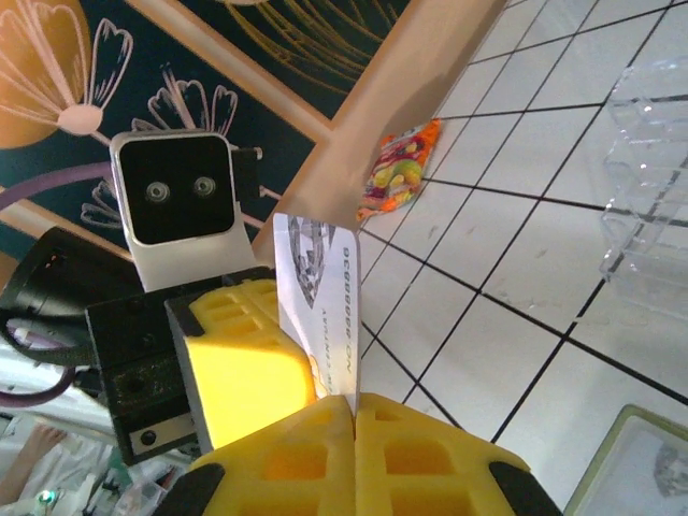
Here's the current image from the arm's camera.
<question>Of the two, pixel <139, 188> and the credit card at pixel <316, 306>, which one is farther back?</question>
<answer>pixel <139, 188></answer>
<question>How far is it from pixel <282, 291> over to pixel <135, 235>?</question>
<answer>8.3 cm</answer>
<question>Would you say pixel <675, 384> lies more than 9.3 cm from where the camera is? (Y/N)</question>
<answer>Y</answer>
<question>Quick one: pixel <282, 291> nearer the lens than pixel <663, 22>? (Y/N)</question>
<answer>Y</answer>
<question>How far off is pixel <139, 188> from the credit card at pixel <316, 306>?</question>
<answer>10.2 cm</answer>
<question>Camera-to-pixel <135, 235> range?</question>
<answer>16.5 cm</answer>
